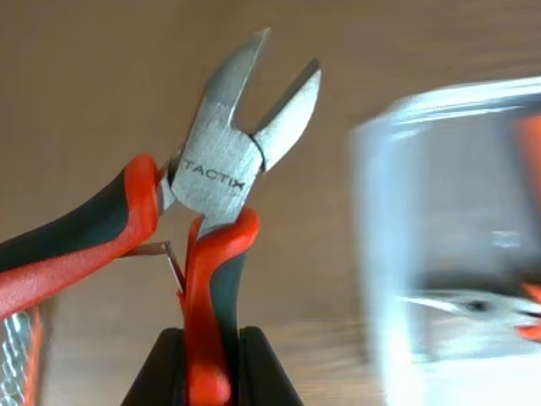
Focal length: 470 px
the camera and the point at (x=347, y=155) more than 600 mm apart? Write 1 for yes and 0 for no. 0
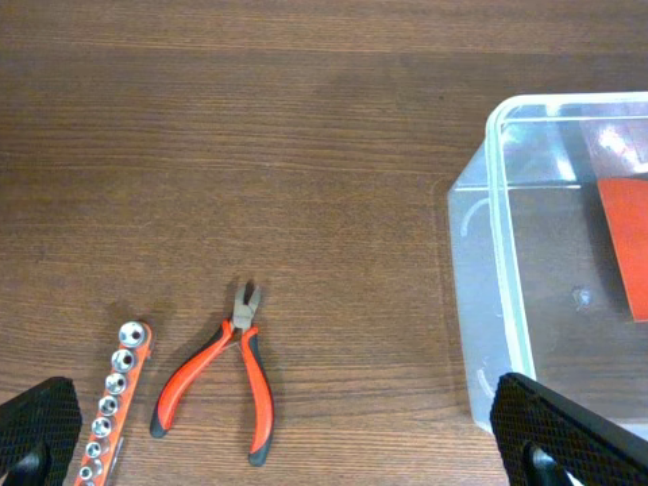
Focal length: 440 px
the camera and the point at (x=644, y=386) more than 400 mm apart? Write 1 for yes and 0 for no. 0
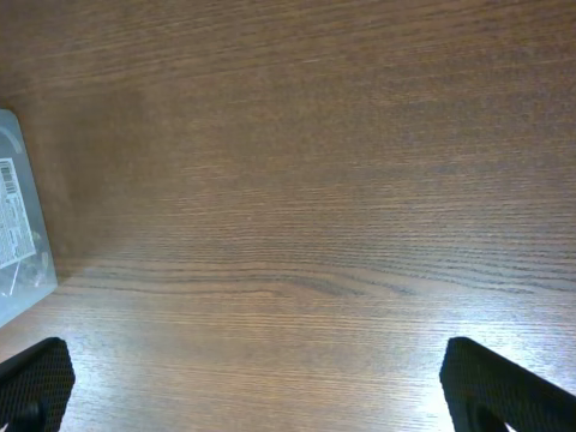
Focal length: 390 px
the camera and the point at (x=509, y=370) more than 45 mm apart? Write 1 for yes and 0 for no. 1
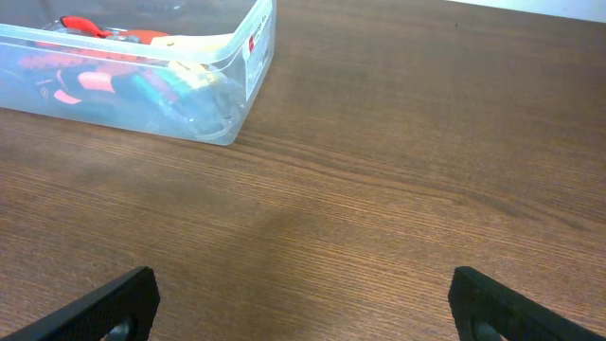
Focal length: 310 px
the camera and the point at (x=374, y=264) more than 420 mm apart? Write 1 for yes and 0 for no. 0
